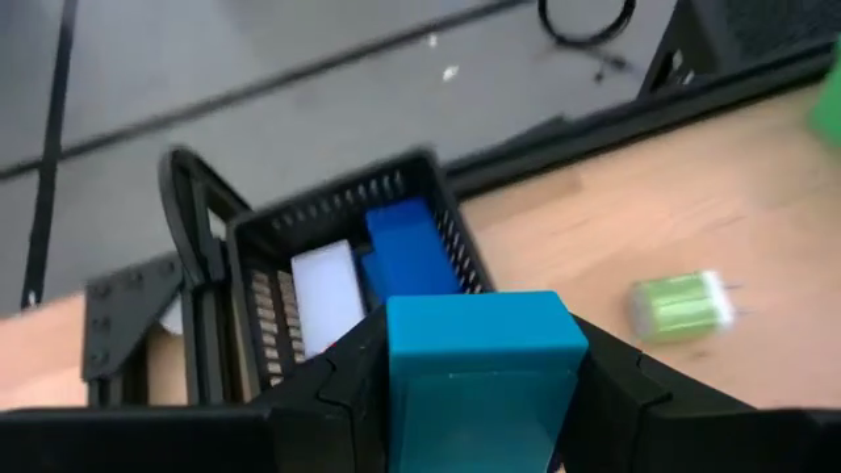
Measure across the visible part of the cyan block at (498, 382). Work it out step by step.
Physical size ~ 3.5 cm
Edge pixels: (389, 382), (577, 382)
Apparent size = 577 - 389 = 188 px
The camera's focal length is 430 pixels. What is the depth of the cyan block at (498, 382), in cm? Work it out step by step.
Distance = focal length * physical size / apparent size = 430 * 3.5 / 188 = 8.0 cm
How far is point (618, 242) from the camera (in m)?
0.237
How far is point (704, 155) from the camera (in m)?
0.251
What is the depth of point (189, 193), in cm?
24.8
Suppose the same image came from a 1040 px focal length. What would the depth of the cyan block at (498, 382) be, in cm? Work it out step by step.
Distance = focal length * physical size / apparent size = 1040 * 3.5 / 188 = 19.4 cm
